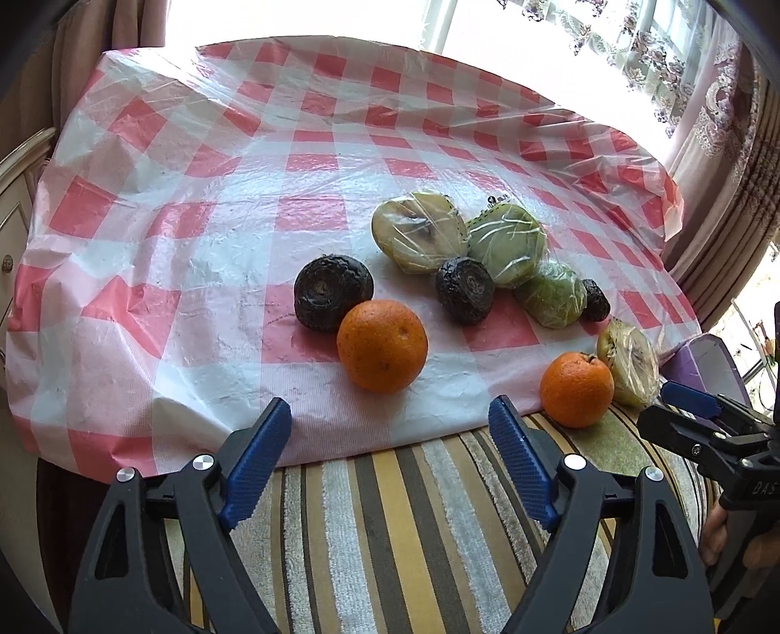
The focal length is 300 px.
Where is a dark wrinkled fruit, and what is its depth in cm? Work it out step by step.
Position in the image: (331, 285)
Edges: (298, 320), (359, 262)
Span in pixels = √((359 − 298)² + (320 − 262)²) = 84 px
Physical span ≈ 4.2 cm
Depth = focal length × physical span / span in pixels = 300 × 4.2 / 84 = 15.0 cm
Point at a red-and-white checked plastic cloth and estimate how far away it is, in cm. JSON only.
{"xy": [199, 177], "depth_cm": 23.5}
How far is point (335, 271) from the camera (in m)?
0.146
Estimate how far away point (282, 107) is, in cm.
35.9
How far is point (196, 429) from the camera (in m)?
0.097
